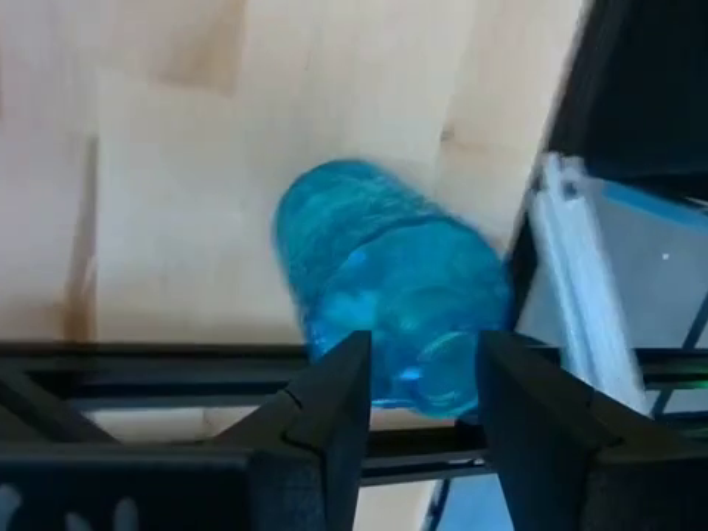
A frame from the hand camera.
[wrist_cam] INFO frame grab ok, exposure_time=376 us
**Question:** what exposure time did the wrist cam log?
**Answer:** It logged an exposure time of 376 us.

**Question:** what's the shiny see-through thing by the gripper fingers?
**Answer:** It's a translucent blue container that looks like a cup or vase.

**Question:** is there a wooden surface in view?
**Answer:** Yes, there's a light wood surface in the upper left part of the view.

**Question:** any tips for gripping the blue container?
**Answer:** Close the fingers slowly with light force, since it's smooth and could slip or crack.

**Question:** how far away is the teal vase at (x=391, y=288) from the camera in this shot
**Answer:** approx. 125 mm

